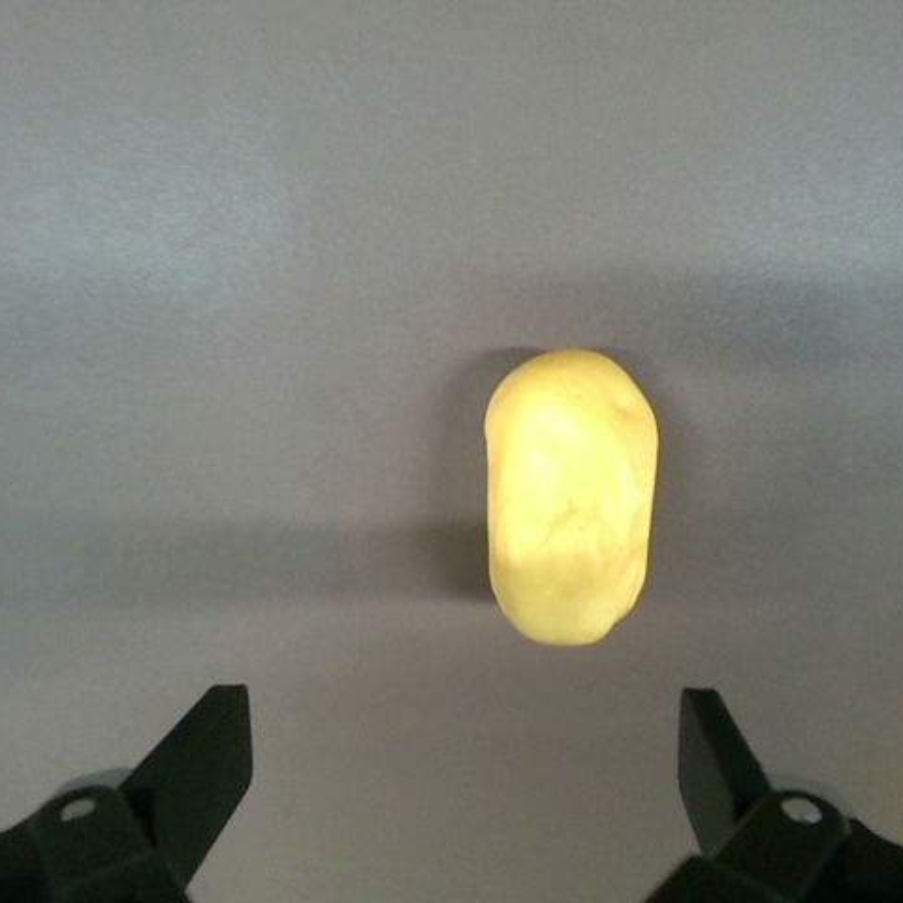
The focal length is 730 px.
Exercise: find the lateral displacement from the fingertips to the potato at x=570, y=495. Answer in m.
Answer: 0.027 metres to the right
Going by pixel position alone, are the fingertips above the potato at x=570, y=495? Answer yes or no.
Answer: no
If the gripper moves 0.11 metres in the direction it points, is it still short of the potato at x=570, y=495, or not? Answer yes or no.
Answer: no
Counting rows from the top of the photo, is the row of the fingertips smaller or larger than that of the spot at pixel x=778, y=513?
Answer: larger
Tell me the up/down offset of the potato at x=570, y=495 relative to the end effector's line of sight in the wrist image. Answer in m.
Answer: 0.048 metres up
